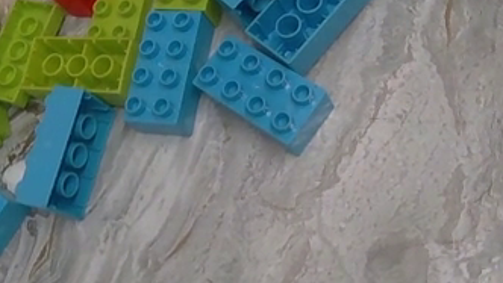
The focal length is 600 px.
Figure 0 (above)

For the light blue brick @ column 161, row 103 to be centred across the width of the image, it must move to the right.
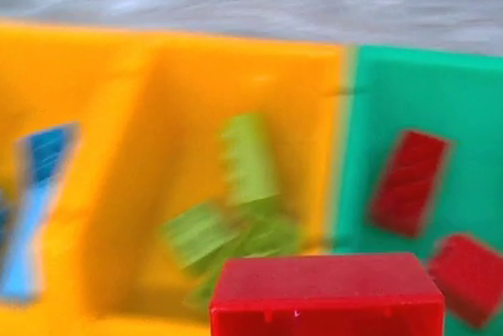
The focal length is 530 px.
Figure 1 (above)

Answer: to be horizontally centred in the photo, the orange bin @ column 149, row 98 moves right.
